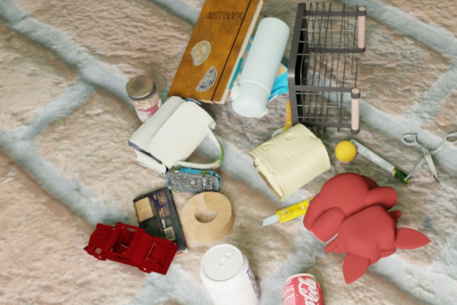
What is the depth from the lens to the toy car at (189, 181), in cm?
123.4
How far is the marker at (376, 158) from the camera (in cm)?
123.3
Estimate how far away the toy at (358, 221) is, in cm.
110.3
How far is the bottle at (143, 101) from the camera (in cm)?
131.6
